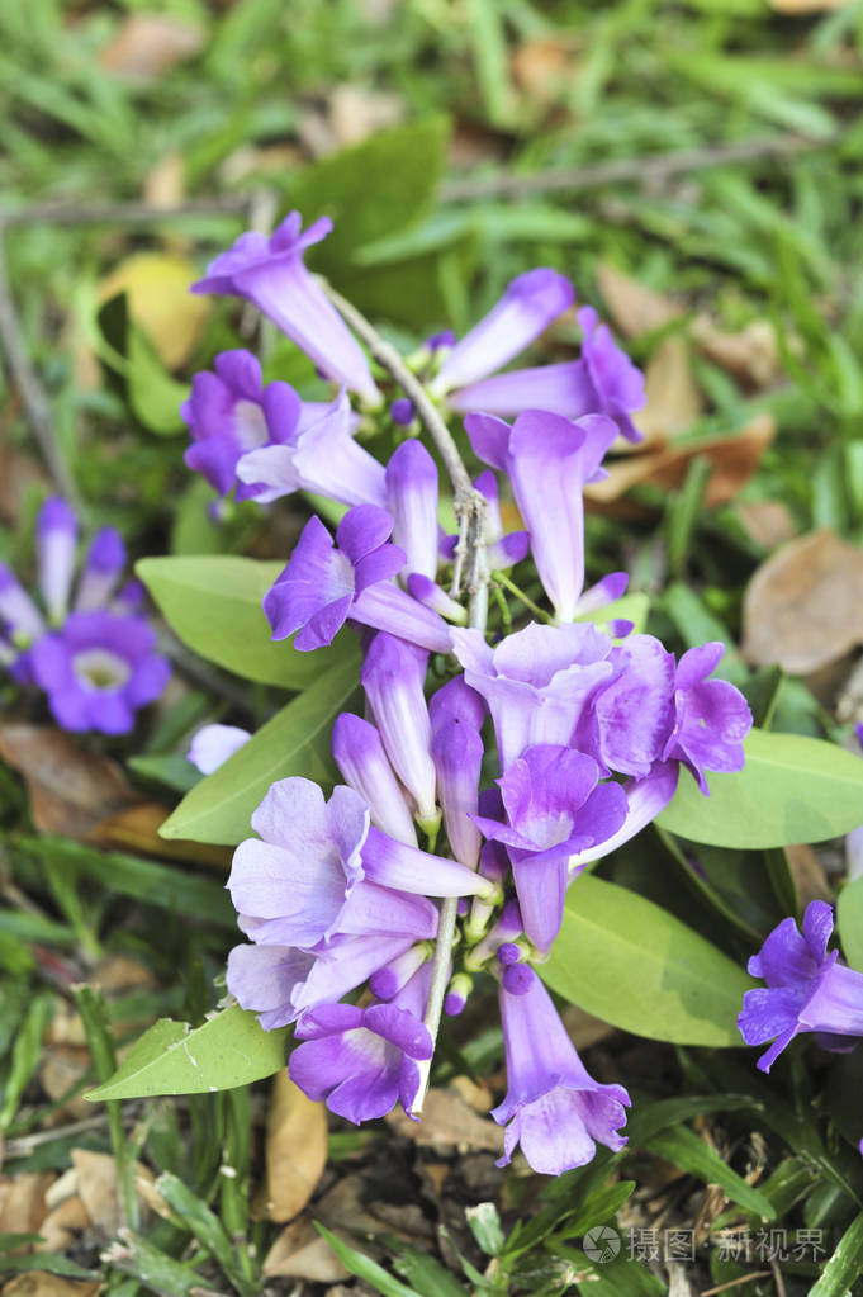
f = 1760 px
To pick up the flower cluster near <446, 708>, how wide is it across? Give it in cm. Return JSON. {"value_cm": 16.5}
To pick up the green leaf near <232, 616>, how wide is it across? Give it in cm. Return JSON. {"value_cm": 4.0}
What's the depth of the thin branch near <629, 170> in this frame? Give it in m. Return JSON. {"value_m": 0.935}
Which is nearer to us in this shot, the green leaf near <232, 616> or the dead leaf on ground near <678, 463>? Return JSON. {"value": "green leaf"}
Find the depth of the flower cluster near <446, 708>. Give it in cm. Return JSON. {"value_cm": 54.3}
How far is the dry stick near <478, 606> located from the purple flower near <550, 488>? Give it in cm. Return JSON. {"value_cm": 4.8}
